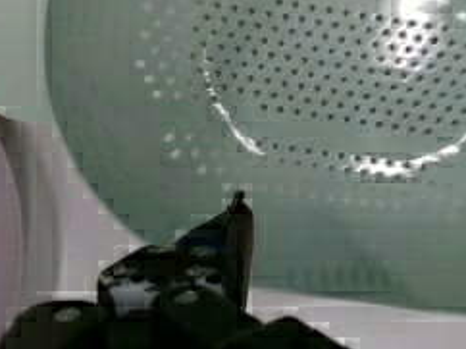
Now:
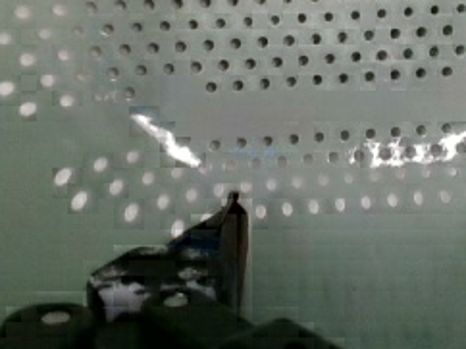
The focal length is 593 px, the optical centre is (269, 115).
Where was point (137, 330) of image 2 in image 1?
on the gripper
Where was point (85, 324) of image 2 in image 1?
on the gripper
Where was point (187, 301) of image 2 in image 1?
on the gripper
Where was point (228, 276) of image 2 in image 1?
on the gripper
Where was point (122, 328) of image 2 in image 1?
on the gripper
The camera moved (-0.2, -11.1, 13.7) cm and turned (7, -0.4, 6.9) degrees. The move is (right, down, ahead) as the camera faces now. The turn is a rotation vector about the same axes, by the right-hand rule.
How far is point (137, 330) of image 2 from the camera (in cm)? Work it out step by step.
Match in image 1: it moves with the camera, so can't triangulate
Estimated depth ≈ 10.2 cm
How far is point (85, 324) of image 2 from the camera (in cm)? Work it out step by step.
Match in image 1: it moves with the camera, so can't triangulate
Estimated depth ≈ 9.5 cm
